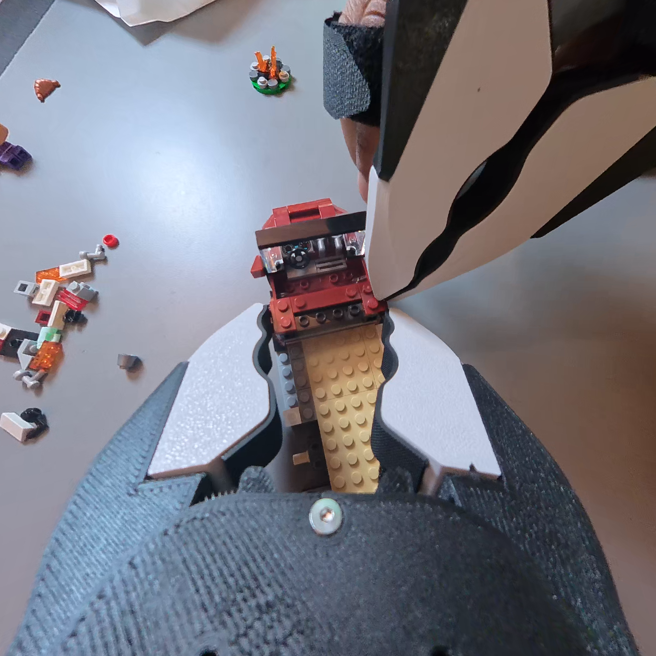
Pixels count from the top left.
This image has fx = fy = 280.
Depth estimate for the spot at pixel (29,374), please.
Estimated at 0.156 metres.
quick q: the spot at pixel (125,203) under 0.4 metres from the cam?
Yes.
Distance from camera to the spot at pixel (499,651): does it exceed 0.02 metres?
Yes.
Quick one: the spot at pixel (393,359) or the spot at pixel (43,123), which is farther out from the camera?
That would be the spot at pixel (43,123).
